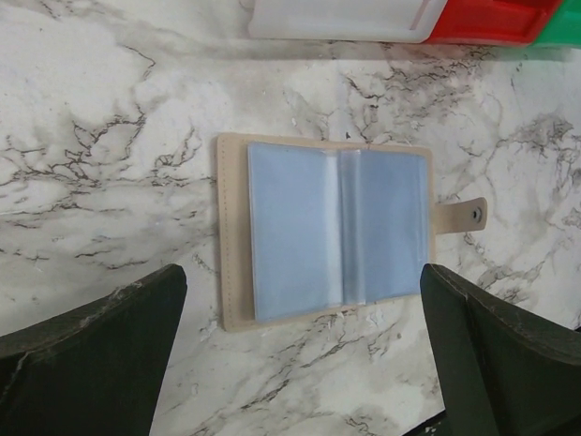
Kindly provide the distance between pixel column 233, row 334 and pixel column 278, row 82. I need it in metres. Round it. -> 0.14 m.
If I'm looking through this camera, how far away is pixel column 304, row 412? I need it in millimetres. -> 238 mm.
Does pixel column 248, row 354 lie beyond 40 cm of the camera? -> No.
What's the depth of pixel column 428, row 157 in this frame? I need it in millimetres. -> 285 mm.
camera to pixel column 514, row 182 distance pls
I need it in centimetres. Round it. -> 34 cm.
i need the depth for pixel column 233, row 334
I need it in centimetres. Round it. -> 22 cm.
